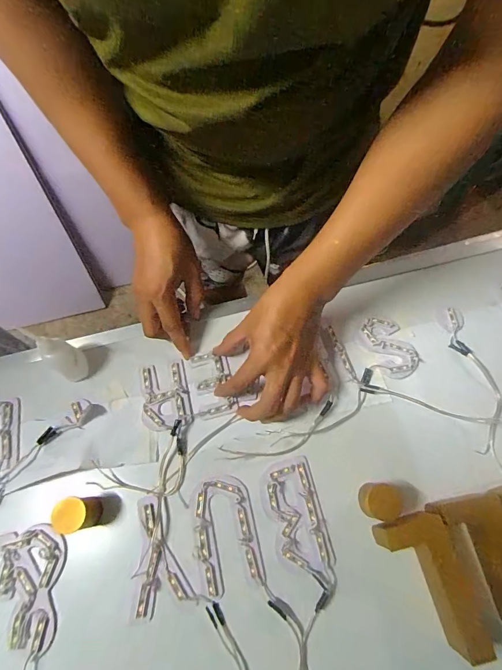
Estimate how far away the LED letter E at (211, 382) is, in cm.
42.9
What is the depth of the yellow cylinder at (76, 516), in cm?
36.5
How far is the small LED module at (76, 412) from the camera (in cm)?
42.5
